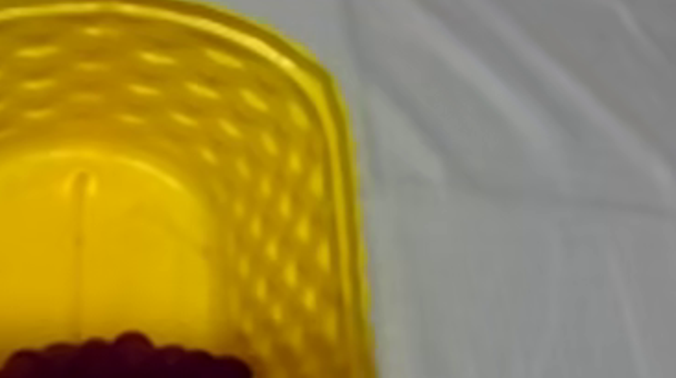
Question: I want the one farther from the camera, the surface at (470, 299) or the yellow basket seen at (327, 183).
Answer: I'd go with the surface at (470, 299).

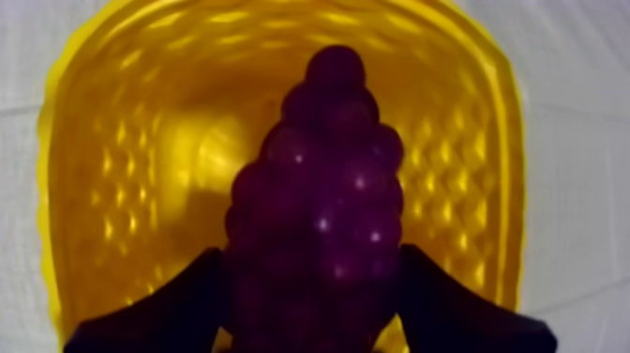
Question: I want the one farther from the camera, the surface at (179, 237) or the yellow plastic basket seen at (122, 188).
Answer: I'd go with the surface at (179, 237).

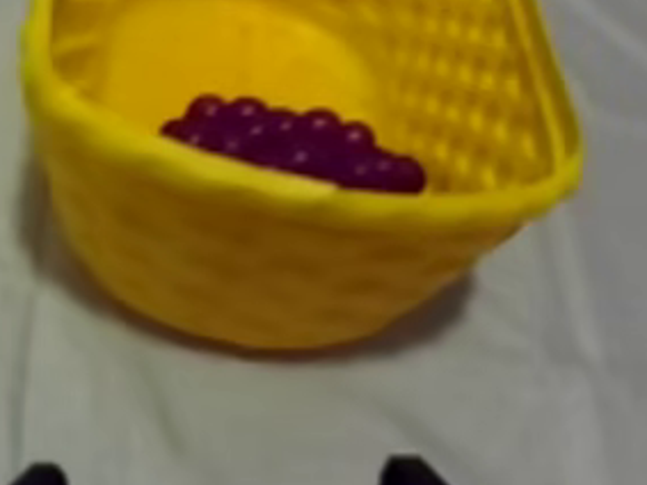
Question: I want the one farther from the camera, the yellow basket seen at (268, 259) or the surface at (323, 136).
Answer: I'd go with the surface at (323, 136).

